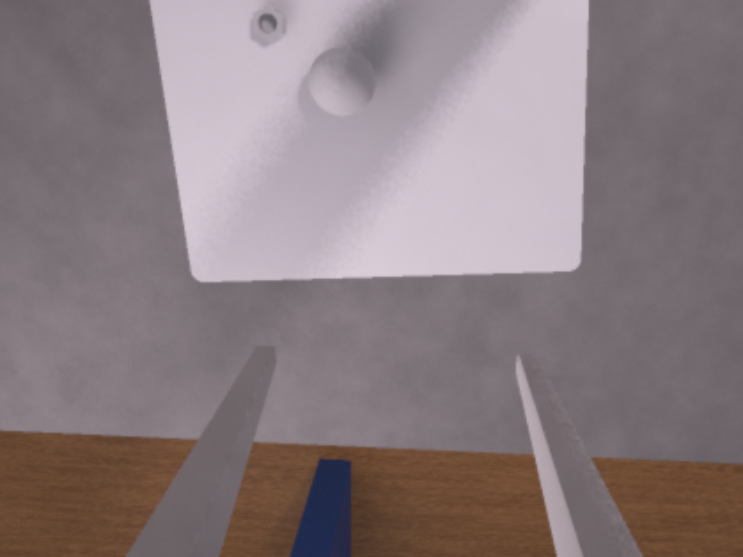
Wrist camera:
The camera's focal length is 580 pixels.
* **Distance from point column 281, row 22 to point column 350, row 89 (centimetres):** 9.3
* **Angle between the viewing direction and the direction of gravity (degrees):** 21
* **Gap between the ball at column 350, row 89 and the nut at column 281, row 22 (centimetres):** 4.0
